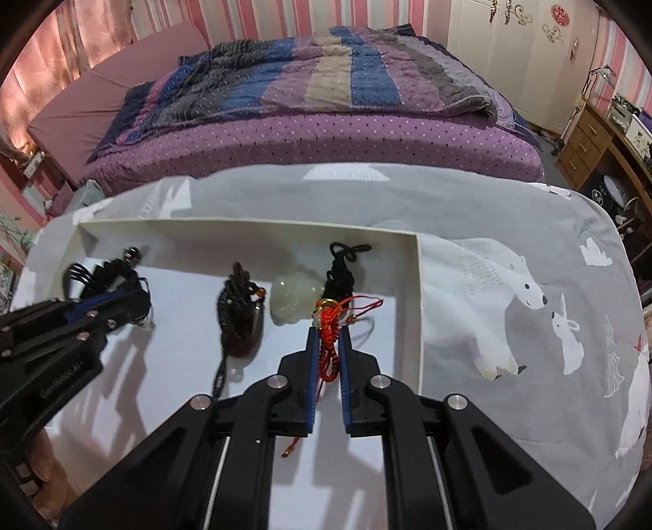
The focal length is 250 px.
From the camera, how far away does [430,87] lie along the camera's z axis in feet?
2.273

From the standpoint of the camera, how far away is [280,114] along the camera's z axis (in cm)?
72.8

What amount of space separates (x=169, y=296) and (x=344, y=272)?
0.129 m

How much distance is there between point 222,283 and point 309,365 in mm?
103

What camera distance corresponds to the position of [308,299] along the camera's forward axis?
0.148 m

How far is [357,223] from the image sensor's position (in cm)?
17.8

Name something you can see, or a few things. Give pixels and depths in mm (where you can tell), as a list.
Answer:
- red cord charm (329, 347)
- striped quilt (326, 78): 773 mm
- dark brown pendant (241, 326): 122 mm
- pale jade pendant (291, 300): 148 mm

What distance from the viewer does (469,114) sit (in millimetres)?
660

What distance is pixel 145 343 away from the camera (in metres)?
0.142

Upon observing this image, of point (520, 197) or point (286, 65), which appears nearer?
point (520, 197)

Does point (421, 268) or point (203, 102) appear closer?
point (421, 268)

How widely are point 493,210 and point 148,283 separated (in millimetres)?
295

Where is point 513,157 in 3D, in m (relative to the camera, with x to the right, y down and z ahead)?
(0.655, -0.387, 0.639)

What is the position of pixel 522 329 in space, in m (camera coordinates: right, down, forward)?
(0.136, 0.043, 0.132)

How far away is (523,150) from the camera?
62.5cm

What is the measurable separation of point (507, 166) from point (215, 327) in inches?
37.94

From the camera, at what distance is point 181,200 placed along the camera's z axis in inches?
7.73

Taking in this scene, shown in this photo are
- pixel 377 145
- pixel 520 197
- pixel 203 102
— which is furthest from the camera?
pixel 203 102
